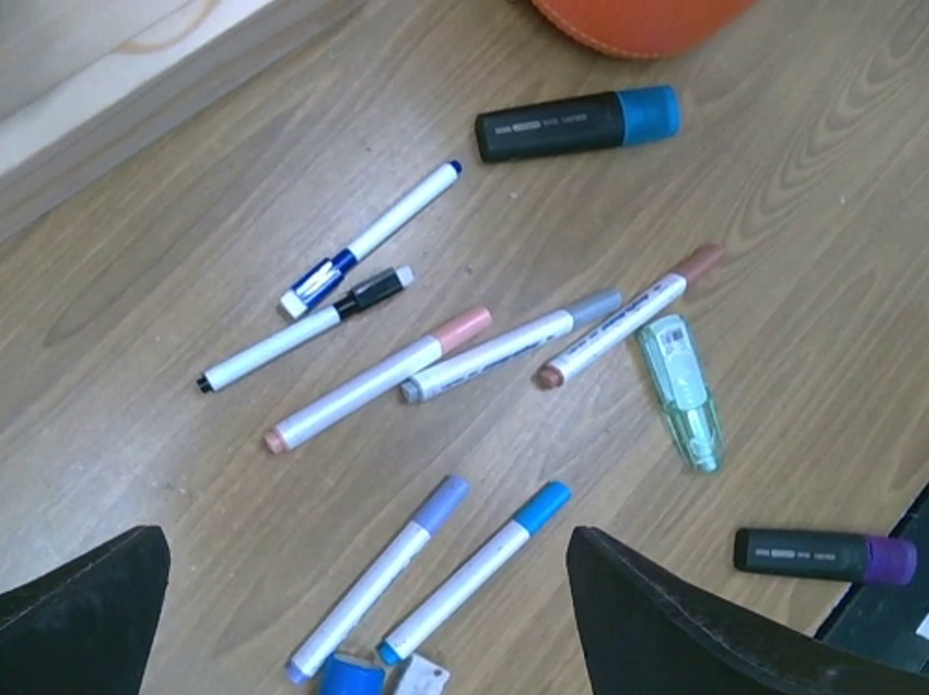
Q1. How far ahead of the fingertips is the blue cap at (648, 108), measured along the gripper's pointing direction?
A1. 0.284 m

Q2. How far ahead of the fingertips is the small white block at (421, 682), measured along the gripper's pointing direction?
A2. 0.055 m

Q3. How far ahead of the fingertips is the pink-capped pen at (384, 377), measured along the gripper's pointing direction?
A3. 0.166 m

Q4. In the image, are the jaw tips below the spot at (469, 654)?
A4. no

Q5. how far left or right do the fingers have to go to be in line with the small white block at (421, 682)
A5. right by 0.019 m

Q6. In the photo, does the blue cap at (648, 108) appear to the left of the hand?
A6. no

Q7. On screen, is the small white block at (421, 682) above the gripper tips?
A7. no

